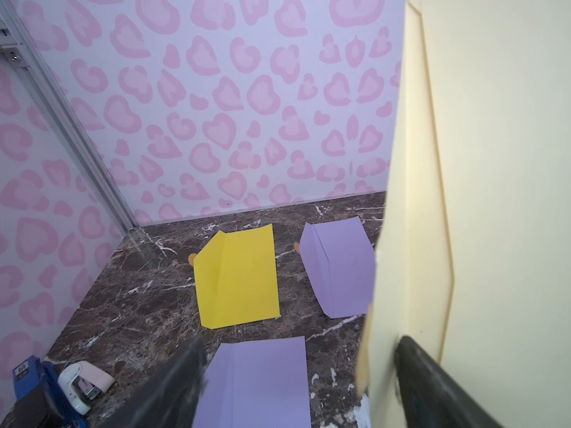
Estimate how far from the lens the point at <263, 183> is.
61.2 cm
Which of the point at <204, 384> or the point at <356, 167> is the shorter distance from the camera?
the point at <204, 384>
Which is nearest the camera out of the point at <508, 120> and the point at <299, 208>?
the point at <508, 120>
Can you tell how far the point at <103, 170> is from the camera?
56.7 cm
depth from camera for the point at <275, 215>
59.3 cm
Compute the norm of the vector from the point at <508, 120> to the point at <299, 208>.
52.0 cm
The point at <103, 170> to the point at <204, 384>, how far?
49.4 cm
